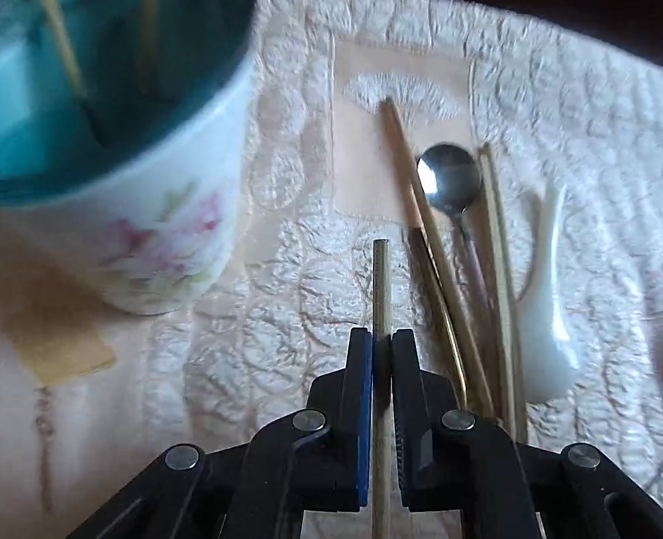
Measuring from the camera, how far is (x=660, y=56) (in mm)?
590

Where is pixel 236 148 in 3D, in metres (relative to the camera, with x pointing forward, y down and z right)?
(0.136, -0.042, -0.034)

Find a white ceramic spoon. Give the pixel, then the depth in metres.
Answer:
[546, 317], 0.203 metres

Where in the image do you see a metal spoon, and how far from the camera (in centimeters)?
(450,184), 22.3 centimeters

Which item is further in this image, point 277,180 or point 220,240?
point 277,180

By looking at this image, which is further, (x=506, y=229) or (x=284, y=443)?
(x=506, y=229)

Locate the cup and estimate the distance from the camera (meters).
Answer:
(119,184), 0.091 meters

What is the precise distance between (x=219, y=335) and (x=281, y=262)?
48 mm

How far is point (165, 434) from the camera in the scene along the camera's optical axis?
16.0 cm

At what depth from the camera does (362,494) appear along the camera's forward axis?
0.069 m

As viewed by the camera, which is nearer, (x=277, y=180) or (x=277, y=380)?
(x=277, y=380)

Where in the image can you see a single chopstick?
(381, 277)

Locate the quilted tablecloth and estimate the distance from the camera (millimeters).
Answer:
(616, 131), 264 millimeters

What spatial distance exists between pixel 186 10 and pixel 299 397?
0.550 ft

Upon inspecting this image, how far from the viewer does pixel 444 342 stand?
19.1 centimetres

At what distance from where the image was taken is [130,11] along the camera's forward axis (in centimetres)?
12.9

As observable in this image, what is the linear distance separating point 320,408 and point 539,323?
0.522 ft

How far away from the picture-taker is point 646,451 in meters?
0.168

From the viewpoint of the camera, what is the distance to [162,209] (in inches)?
4.40

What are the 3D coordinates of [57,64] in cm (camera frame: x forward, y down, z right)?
(12.7, -8.2, -11.8)

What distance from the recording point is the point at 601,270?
0.220 meters

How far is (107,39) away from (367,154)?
0.524ft
